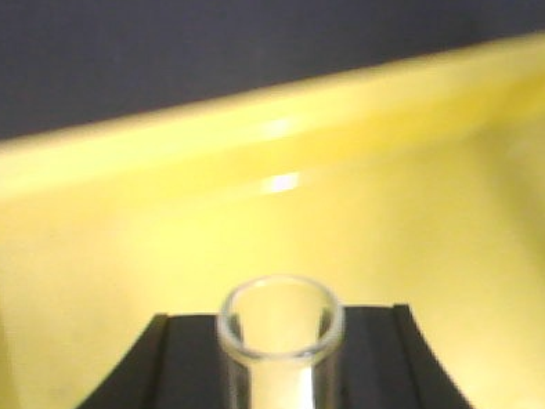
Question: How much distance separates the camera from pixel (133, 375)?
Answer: 9.2 cm

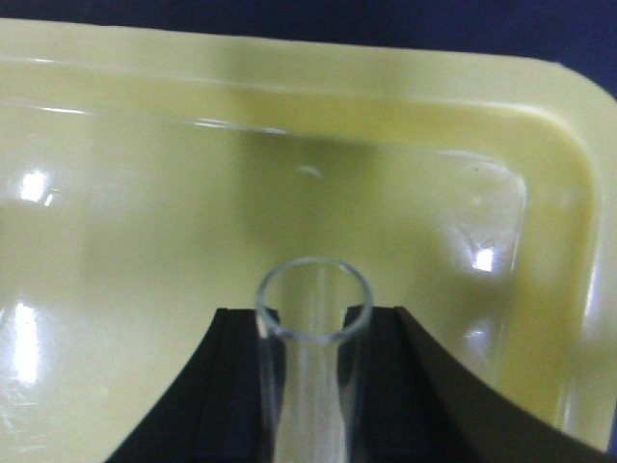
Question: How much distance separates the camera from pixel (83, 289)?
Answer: 19.2 cm

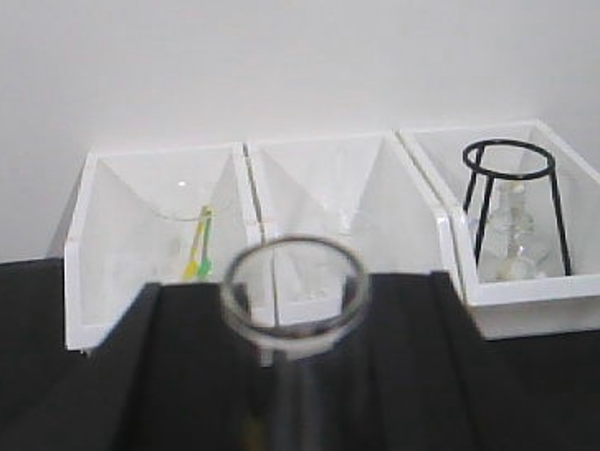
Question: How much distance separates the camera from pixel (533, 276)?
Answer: 78.2 cm

